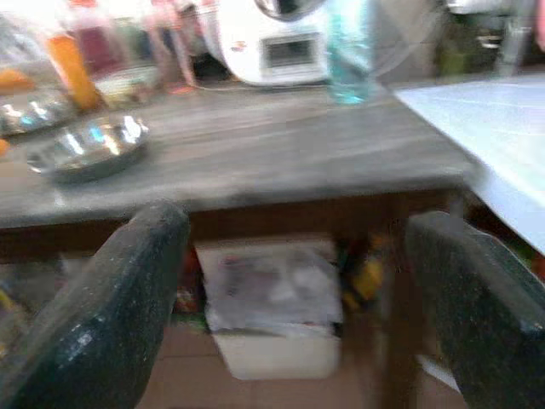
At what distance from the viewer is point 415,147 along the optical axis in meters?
0.36

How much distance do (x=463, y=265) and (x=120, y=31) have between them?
3.284 feet

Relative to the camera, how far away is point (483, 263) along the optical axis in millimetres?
69

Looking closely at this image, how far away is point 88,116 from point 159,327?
758 mm

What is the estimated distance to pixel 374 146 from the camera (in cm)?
37.9

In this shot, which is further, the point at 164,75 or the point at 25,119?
the point at 164,75

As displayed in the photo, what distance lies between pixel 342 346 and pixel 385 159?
0.78m

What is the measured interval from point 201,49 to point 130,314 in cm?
88.0

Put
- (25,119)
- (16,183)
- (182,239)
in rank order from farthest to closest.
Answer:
(25,119) > (16,183) > (182,239)

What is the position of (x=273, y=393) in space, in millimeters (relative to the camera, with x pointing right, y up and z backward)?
(8, -499, -882)

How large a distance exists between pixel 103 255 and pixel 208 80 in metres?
0.84

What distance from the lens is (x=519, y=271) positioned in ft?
0.21

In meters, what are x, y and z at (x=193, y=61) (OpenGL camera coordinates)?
(-0.184, 0.331, -0.819)

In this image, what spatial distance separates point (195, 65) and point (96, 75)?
240mm

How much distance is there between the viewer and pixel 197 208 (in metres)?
0.35

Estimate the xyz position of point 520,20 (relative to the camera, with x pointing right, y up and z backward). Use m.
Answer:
(0.410, 0.293, -0.559)

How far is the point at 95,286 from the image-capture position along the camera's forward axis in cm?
6.2

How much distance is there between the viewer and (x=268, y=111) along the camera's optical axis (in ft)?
1.82

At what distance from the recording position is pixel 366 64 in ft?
1.69

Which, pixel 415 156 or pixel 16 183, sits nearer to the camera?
pixel 415 156

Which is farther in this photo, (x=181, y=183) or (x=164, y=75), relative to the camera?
(x=164, y=75)

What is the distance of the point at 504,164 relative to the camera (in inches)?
12.07

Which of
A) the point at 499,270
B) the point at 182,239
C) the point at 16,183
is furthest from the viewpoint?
the point at 16,183
